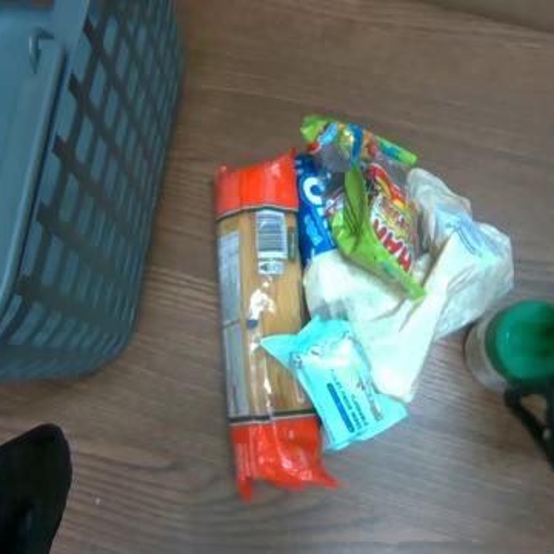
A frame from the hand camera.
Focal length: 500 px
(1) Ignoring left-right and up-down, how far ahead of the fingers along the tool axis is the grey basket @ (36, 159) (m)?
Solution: Roughly 0.137 metres.
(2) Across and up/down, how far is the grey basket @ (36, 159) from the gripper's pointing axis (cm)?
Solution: Move 12.1 centimetres left and 2.6 centimetres up.
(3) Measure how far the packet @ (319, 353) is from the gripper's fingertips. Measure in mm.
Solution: That's about 299 millimetres.
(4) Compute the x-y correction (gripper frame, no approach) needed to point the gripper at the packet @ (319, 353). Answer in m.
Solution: The gripper should go 0.005 metres left and 0.153 metres down.
